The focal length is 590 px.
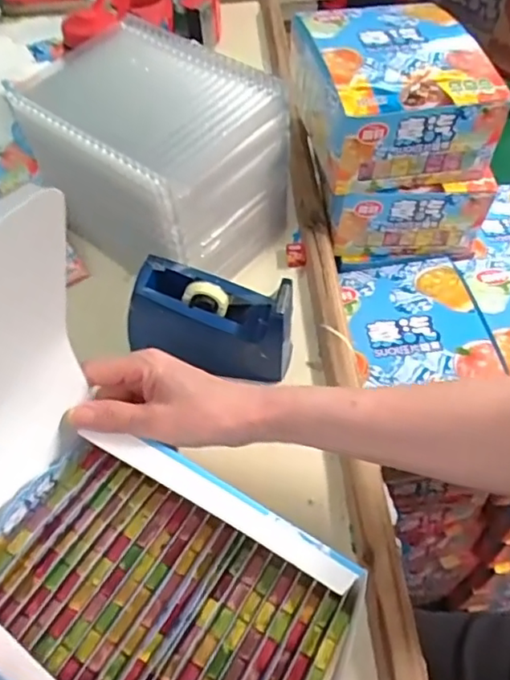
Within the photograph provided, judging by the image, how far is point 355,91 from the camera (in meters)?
0.495

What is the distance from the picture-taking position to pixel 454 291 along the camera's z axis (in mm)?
582

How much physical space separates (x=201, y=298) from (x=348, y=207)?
193 millimetres

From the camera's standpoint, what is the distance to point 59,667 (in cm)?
34.7

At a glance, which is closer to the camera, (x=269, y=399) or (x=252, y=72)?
(x=269, y=399)

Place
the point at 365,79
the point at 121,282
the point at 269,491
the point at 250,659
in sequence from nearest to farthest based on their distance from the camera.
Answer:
1. the point at 250,659
2. the point at 269,491
3. the point at 365,79
4. the point at 121,282

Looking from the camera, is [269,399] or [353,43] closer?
[269,399]

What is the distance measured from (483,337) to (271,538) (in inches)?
12.12

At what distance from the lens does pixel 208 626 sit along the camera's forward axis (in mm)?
360

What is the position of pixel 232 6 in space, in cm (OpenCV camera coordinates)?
(-3.5, -52.7, 88.9)

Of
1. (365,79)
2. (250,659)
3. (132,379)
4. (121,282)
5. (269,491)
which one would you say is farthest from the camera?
(121,282)

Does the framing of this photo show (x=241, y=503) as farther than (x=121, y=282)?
No

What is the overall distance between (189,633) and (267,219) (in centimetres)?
36.1

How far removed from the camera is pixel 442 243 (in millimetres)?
614

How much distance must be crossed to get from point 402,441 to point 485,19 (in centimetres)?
144.1

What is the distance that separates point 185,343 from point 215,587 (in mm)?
193

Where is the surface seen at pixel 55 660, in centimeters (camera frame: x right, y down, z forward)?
(-11.4, 18.2, 35.0)

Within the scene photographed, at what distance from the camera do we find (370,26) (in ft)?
1.817

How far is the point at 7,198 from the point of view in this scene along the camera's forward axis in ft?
1.923

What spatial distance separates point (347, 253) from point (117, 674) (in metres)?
0.428

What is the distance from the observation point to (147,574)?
379mm

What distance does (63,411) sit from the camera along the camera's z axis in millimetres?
381

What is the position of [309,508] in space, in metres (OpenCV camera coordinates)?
(0.040, 0.123, 0.446)
